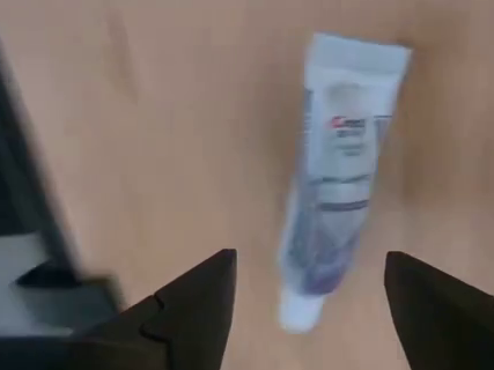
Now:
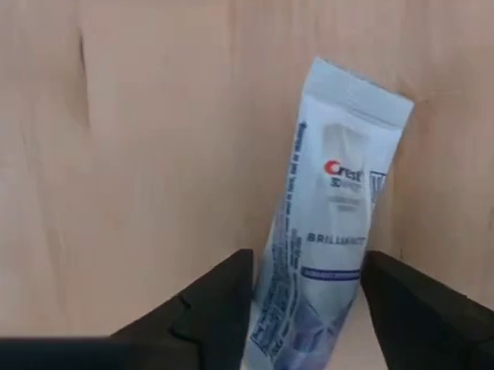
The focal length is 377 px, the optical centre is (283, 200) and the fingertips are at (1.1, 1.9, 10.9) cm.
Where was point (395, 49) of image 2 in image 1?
[393, 2]
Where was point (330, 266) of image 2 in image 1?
[341, 200]
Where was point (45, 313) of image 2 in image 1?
[126, 236]
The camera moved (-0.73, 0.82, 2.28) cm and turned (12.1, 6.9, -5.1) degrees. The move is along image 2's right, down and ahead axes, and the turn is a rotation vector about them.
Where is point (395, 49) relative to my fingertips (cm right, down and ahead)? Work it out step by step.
Match in image 1: (393, 2)
Lens distortion: small
Corrected for the turn = (393, 2) rotated by (-12.1, -6.9, 5.1) degrees = (351, 106)
Shift in y = 106 - 49 = 57 px
Pixels from centre = 106 - 200 = -94 px
Depth = (focal length * move down - pixels from centre * move ahead) / shift = (377 * 0.82 - (-94) * 2.28) / 57 = (309.14 - (-214.32)) / 57 = 523.46 / 57 = 9.2 cm
Right of the camera = (x - centre x) * depth / focal length = (395 - 283) * 9.2 / 377 = 2.7 cm
Down from the camera = (y - centre y) * depth / focal length = (49 - 200) * 9.2 / 377 = -3.7 cm
Offset = (right, down, depth) - fingertips = (2.7, -3.7, 9.2) - (1.1, 1.9, 10.9) = (1.6, -5.6, -1.7) cm
Is that point where the fingertips would close? no
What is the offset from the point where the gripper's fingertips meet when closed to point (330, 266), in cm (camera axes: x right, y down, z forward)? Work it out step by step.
Match in image 1: (341, 200)
Lens distortion: small
Corrected for the turn = (341, 200) rotated by (-12.1, -6.9, 5.1) degrees = (292, 284)
Shift in x = 292 - 330 = -38 px
Pixels from centre = 292 - 283 = 9 px
Depth = (focal length * move right - pixels from centre * move ahead) / shift = (377 * (-0.73) - 9 * 2.28) / (-38) = (-275.21 - 20.52) / (-38) = -295.73 / (-38) = 7.8 cm
Right of the camera = (x - centre x) * depth / focal length = (330 - 283) * 7.8 / 377 = 1.0 cm
Down from the camera = (y - centre y) * depth / focal length = (266 - 200) * 7.8 / 377 = 1.4 cm
Offset = (right, down, depth) - fingertips = (1.0, 1.4, 7.8) - (1.1, 1.9, 10.9) = (-0.1, -0.5, -3.1) cm
Is that point where the fingertips would close? maybe
